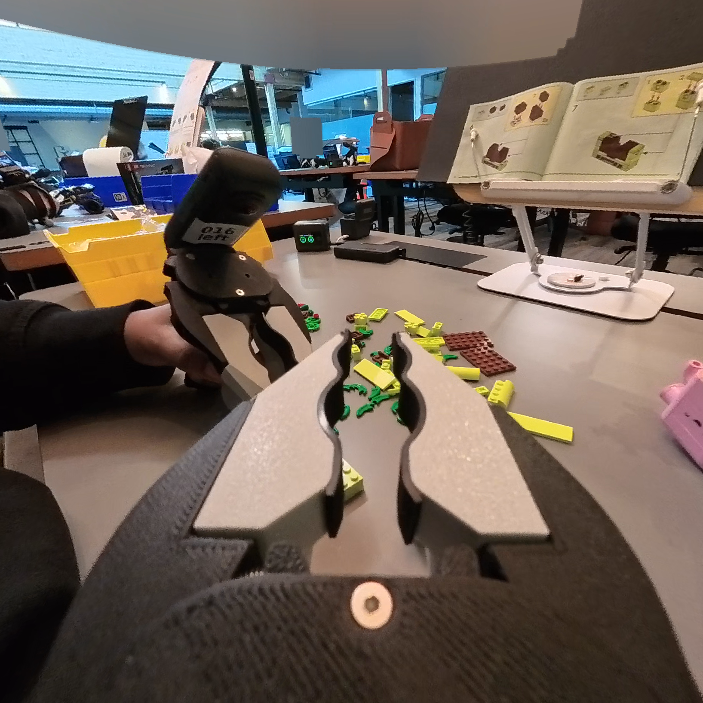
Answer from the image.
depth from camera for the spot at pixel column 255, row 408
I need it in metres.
Somewhere near 0.094 metres.
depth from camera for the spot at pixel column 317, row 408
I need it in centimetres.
The camera is 9.2 centimetres from the spot at pixel column 317, row 408.
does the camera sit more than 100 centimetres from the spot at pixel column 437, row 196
yes
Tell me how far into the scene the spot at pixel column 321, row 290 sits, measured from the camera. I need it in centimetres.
Roughly 56.9 centimetres.
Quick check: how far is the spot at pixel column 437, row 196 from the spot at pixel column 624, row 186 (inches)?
roughly 76.4 inches
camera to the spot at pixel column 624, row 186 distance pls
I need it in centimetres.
Maybe 33.0 centimetres.
